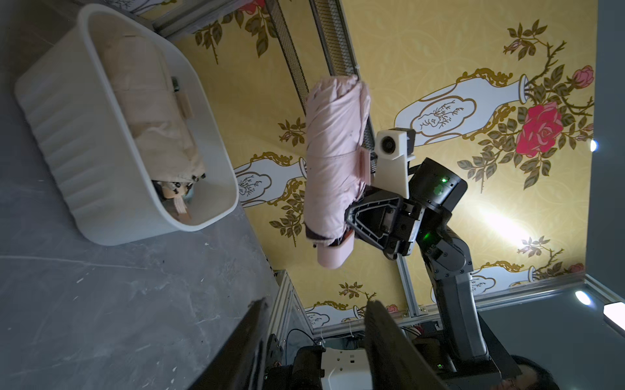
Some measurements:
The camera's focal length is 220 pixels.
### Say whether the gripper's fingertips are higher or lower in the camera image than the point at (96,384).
higher

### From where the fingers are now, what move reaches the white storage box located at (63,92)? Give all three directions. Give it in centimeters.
left by 25.5, then up by 7.0, then forward by 17.7

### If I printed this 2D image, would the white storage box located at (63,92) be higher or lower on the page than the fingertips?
higher

